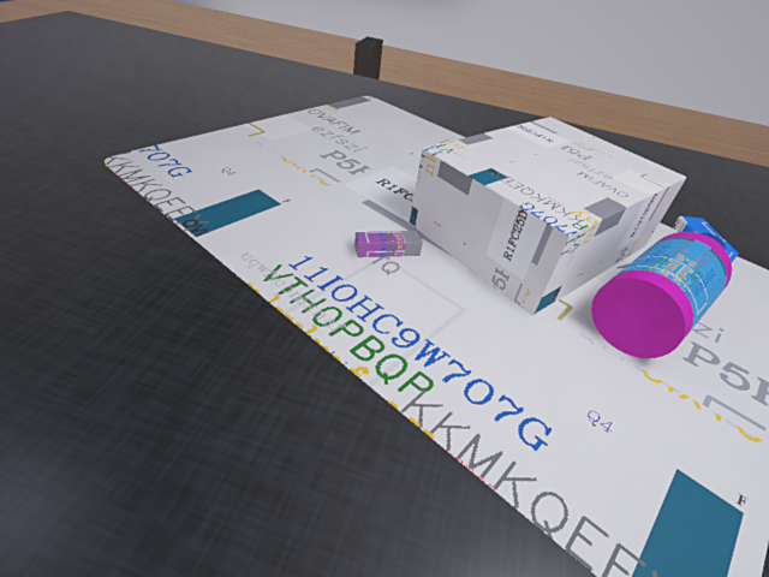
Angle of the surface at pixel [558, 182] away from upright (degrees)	90
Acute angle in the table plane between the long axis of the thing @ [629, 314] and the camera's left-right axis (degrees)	43
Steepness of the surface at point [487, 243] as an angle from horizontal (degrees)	90
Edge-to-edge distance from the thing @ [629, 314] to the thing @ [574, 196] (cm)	2
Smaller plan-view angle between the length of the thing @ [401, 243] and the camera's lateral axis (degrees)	12
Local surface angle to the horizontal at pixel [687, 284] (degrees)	24
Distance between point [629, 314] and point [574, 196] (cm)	9
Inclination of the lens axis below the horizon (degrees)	40
